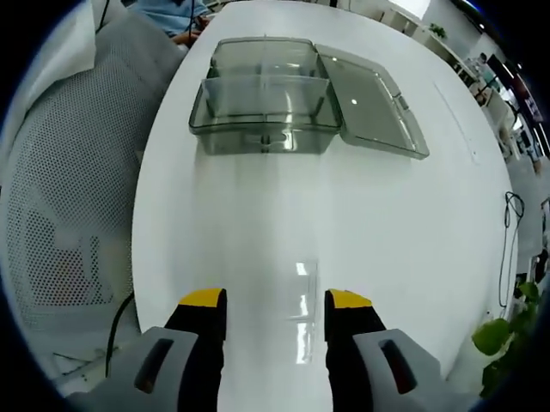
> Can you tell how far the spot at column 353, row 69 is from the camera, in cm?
Roughly 17 centimeters from the viewpoint.
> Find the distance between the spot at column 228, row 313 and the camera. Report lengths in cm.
13 centimeters, roughly.
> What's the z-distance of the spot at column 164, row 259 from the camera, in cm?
It's about 13 centimeters away.
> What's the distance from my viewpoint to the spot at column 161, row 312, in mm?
Somewhere near 124 millimeters.
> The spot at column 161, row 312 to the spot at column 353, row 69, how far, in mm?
Somewhere around 345 millimeters.
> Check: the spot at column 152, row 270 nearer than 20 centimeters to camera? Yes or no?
Yes.
